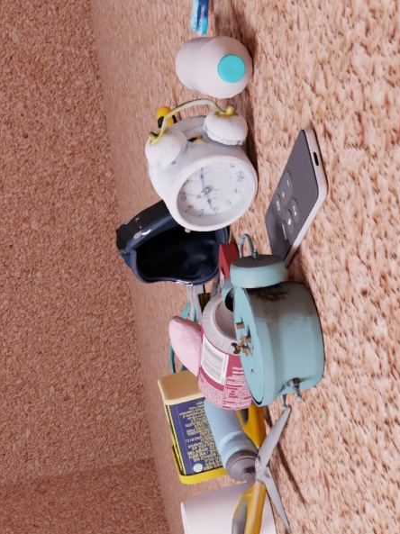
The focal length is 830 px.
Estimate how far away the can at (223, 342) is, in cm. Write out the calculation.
Edges: (211, 298), (237, 410)
Actual size ≈ 9.6 cm
Apparent size = √((237 - 211)² + (410 - 298)²) = 115 px
Distance from the camera = focal length × actual size / apparent size = 830 × 9.6 / 115 = 69.3 cm
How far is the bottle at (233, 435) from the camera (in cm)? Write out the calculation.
Edges: (208, 400), (235, 480)
Actual size ≈ 9.2 cm
Apparent size = √((235 - 208)² + (480 - 400)²) = 84 px
Distance from the camera = focal length × actual size / apparent size = 830 × 9.2 / 84 = 90.9 cm
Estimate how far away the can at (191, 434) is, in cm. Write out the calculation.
Edges: (172, 373), (204, 481)
Actual size ≈ 14.0 cm
Apparent size = √((204 - 172)² + (481 - 373)²) = 113 px
Distance from the camera = focal length × actual size / apparent size = 830 × 14.0 / 113 = 102.8 cm
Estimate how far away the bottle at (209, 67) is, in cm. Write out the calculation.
Edges: (175, 67), (253, 67)
Actual size ≈ 6.0 cm
Apparent size = 253 - 175 = 78 px
Distance from the camera = focal length × actual size / apparent size = 830 × 6.0 / 78 = 63.8 cm
